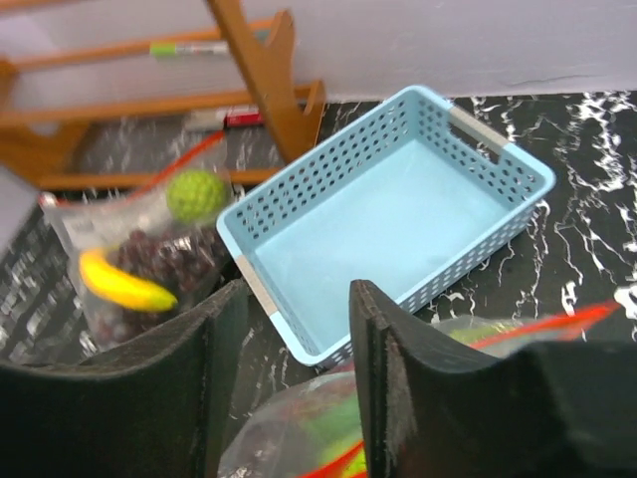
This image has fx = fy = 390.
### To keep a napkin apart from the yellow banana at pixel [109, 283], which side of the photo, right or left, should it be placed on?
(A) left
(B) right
B

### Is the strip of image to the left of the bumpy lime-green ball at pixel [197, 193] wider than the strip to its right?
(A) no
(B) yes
A

